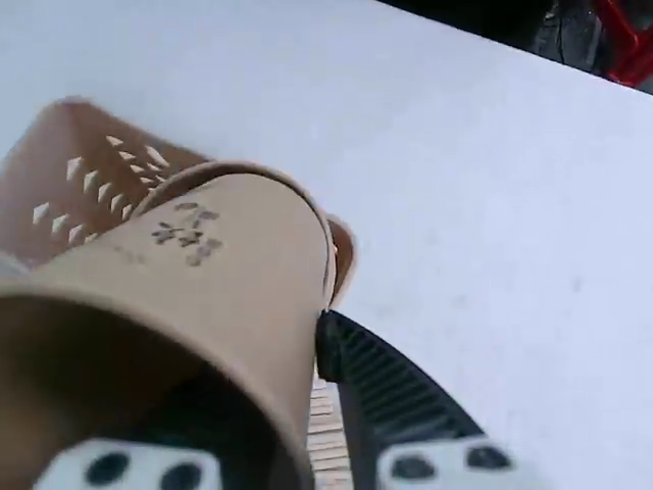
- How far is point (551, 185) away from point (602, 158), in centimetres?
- 5.0 cm
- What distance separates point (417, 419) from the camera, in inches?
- 3.5 in
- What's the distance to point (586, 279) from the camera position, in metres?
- 0.348 m
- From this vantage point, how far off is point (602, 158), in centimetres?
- 37.1 cm
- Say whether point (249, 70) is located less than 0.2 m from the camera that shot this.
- no
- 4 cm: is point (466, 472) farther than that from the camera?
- yes
